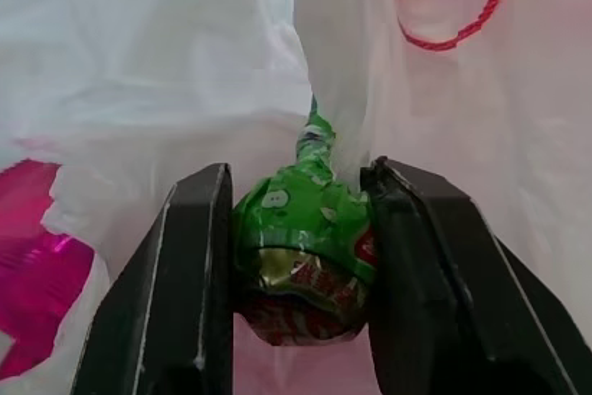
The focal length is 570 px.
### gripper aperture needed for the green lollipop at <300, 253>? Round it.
About 2 cm.

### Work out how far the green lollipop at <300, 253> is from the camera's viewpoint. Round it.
I'd say 8 cm.

